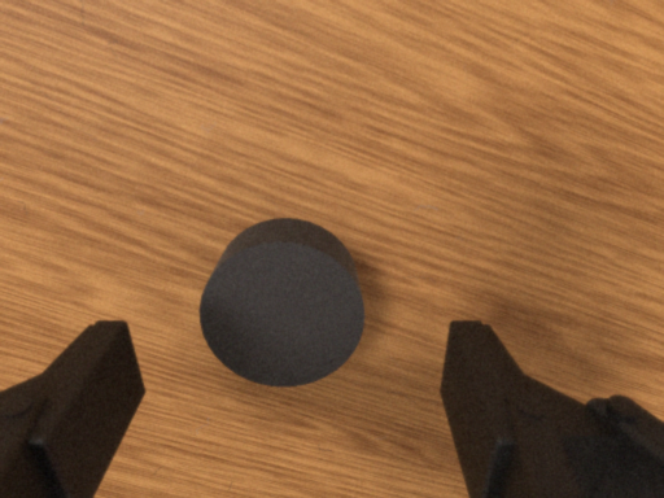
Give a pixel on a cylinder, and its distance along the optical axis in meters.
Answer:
[283, 304], 0.129 meters

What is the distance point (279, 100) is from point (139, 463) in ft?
0.49

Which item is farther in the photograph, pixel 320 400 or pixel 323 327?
pixel 320 400

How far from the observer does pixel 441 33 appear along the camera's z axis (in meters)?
0.12

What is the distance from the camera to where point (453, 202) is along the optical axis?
14.3cm

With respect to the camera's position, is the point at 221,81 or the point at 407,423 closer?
the point at 221,81

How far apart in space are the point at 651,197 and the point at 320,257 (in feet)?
0.36

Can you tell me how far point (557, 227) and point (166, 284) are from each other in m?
0.13

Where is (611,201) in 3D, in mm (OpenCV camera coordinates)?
(90, -15, 144)

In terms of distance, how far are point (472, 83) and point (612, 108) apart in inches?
1.72

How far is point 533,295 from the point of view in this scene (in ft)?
0.51

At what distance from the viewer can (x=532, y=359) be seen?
165 mm

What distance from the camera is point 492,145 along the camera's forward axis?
0.449ft

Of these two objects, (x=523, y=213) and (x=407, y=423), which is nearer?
(x=523, y=213)

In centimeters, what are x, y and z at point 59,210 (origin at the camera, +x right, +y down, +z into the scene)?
(-8.5, -1.2, 14.0)

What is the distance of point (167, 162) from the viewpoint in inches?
5.34

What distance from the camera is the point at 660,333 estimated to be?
0.16 m

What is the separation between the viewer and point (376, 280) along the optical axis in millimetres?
152
